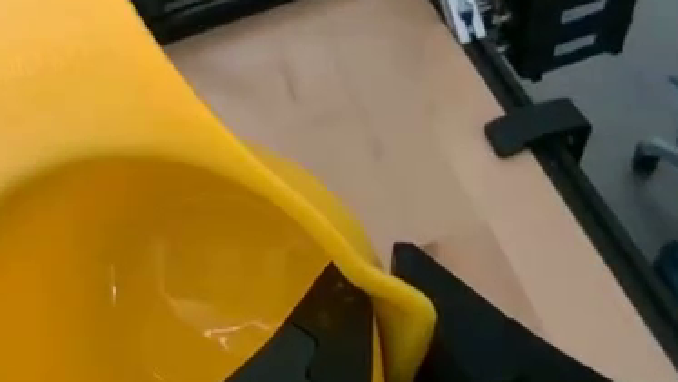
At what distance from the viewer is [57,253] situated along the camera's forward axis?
117mm

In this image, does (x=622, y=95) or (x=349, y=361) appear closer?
(x=349, y=361)

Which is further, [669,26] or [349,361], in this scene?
[669,26]

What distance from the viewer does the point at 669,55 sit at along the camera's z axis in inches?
55.10

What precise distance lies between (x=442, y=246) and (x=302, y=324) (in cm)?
26.4

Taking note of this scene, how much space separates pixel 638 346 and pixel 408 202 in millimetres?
139

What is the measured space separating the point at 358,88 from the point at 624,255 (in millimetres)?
198

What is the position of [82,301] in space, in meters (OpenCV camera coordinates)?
(-0.054, 0.023, 0.124)

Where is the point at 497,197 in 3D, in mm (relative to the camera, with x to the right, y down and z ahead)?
(91, 3, 341)

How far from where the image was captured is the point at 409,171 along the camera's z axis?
1.187ft

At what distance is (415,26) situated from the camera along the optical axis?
0.436m

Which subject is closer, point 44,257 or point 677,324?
point 44,257

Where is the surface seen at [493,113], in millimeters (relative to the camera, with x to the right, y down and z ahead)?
(98, -50, 376)

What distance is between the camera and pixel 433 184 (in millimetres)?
354

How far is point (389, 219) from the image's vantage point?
1.132 feet

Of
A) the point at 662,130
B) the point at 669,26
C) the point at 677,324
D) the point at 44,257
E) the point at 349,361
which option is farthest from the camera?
the point at 669,26

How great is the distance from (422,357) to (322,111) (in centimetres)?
33.1

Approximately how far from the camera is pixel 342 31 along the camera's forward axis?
0.445 metres

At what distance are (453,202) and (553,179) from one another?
5.9cm

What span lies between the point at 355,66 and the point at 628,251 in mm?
217

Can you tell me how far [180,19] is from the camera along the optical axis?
1.516 feet

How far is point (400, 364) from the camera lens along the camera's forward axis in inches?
3.34

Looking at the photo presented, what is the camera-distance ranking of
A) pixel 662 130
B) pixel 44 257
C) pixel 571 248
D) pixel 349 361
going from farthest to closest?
pixel 662 130 → pixel 571 248 → pixel 44 257 → pixel 349 361
